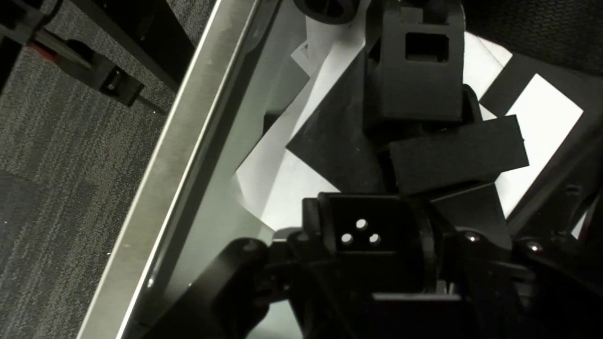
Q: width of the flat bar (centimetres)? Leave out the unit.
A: 3.1
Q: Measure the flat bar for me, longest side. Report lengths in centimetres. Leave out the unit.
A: 7.6
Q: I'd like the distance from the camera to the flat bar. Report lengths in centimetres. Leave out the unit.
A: 19.3
